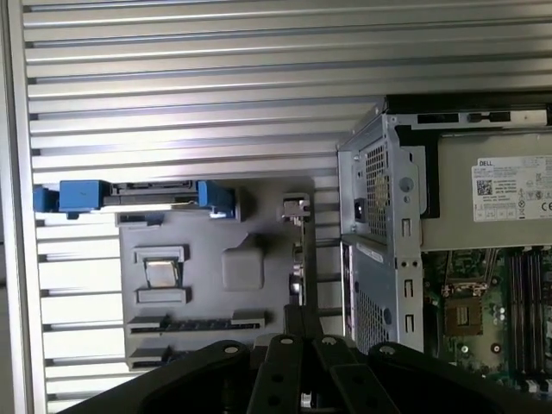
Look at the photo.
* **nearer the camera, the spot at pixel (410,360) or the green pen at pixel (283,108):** green pen not visible
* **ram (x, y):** (205,326)
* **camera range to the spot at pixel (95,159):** 380 millimetres
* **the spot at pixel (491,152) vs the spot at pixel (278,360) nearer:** the spot at pixel (278,360)
